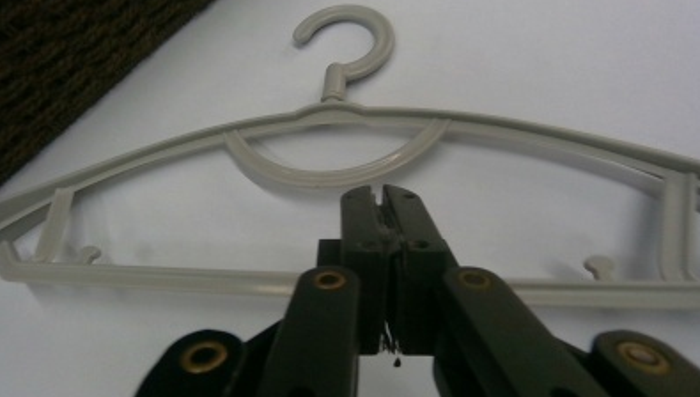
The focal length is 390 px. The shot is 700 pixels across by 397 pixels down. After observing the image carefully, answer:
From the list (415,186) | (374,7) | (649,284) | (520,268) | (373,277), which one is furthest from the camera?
(374,7)

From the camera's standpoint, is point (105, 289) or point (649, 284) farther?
point (105, 289)

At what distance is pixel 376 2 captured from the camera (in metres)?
0.250

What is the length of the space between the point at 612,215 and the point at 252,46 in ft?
0.741

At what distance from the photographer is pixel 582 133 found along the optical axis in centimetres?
18.2

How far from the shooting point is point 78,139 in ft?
0.803

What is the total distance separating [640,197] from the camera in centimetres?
17.7

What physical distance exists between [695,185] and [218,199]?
22.2 centimetres

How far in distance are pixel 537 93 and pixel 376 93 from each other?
87 millimetres

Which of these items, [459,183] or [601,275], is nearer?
[601,275]

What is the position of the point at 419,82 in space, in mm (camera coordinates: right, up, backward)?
(39, 66, -220)

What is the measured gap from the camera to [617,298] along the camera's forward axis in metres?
0.140

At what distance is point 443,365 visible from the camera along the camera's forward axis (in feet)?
0.231

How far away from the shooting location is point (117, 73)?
0.821ft

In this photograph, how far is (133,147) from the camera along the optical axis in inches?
9.25

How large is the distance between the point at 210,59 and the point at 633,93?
247mm

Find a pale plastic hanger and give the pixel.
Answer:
[334,176]

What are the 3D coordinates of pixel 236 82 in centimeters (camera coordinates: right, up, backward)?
(-7.2, 7.3, -24.2)
